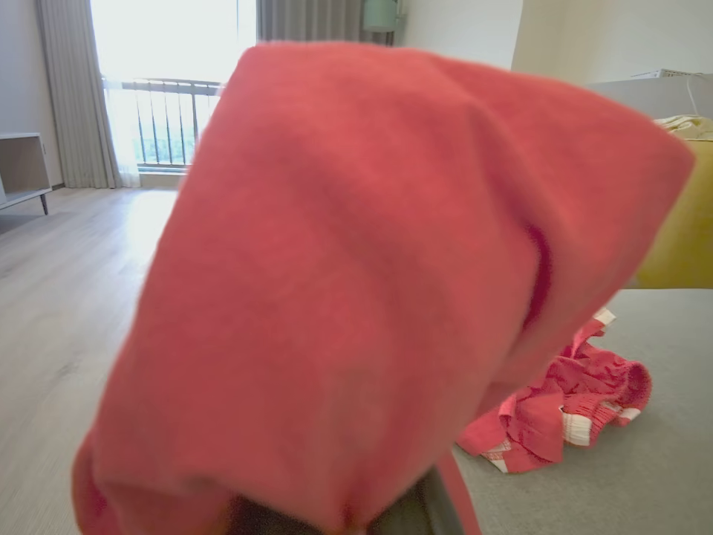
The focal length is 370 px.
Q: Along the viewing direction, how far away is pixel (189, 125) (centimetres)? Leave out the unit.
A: 325.4
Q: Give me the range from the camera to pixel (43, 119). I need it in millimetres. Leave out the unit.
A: 2563
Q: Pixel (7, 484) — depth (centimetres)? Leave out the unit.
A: 60.2
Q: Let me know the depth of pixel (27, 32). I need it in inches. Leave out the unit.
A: 93.5
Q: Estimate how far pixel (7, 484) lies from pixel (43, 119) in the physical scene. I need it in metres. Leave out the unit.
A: 2.975
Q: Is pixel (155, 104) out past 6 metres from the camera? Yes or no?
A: no
